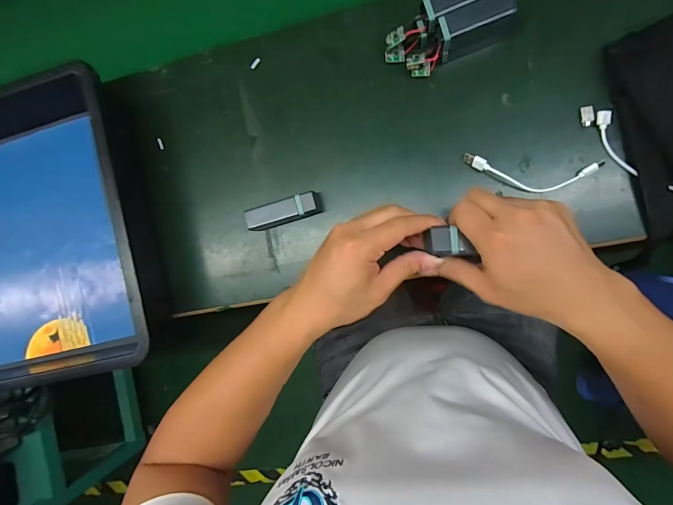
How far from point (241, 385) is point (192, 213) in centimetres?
25.5

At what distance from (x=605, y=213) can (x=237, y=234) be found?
435mm

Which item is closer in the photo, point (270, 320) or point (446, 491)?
point (446, 491)

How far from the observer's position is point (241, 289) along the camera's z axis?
469 millimetres

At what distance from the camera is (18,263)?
21.11 inches

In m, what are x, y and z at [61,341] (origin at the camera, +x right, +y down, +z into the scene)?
(-0.388, 0.126, 0.521)

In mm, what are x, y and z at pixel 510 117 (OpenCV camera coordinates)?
(199, -155, 396)

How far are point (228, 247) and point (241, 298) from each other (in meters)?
0.069

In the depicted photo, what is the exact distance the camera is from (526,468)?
223mm

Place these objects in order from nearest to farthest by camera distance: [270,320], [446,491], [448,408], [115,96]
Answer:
[446,491]
[448,408]
[270,320]
[115,96]

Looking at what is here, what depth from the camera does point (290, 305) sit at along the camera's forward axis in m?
0.328

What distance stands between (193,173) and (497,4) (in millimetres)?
401

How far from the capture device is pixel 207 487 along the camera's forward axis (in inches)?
13.97

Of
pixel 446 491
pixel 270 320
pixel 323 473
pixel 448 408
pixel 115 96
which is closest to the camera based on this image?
pixel 446 491

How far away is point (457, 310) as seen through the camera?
600 mm

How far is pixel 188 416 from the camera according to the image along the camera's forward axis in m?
0.348

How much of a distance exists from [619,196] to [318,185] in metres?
0.342

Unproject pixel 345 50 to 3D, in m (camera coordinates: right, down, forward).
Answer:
(0.012, -0.247, 0.435)

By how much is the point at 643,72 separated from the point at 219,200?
1.610ft

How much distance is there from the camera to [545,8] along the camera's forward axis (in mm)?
386

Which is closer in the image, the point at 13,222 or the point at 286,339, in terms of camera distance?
the point at 286,339

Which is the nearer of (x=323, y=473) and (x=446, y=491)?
(x=446, y=491)

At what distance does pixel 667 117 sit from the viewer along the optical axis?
13.00 inches
